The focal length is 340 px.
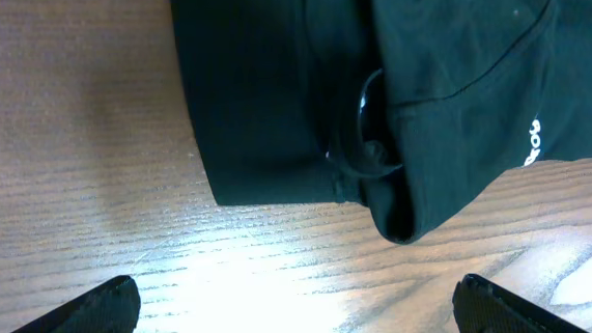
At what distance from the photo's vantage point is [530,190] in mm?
237

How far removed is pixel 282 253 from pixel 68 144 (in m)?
0.118

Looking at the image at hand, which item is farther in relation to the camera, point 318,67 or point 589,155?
point 589,155

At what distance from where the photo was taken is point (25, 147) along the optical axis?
150mm

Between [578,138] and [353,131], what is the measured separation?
0.586 ft

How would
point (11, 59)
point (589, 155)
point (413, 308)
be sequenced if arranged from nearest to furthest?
point (11, 59), point (413, 308), point (589, 155)

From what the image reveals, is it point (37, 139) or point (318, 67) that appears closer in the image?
point (37, 139)

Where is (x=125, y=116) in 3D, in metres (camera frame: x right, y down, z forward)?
(-0.081, -0.024, 0.161)

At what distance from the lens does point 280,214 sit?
18.5 cm

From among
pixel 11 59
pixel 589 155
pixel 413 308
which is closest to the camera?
pixel 11 59

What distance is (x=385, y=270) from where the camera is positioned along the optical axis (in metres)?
0.206

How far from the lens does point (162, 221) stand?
16.8 centimetres

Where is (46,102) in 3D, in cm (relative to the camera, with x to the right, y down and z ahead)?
(-11.3, -2.9, 15.2)

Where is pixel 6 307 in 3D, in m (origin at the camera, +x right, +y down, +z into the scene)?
(-0.132, 0.064, 0.151)

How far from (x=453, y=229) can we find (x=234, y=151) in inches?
5.94

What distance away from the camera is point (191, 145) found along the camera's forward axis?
171 millimetres

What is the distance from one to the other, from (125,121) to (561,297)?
1.056 ft

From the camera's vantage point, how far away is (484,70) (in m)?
0.213

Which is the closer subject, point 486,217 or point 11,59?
point 11,59

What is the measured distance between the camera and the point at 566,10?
235 millimetres

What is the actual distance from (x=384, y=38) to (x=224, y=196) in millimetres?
122

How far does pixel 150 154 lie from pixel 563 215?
287mm

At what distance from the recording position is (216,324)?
7.01 inches
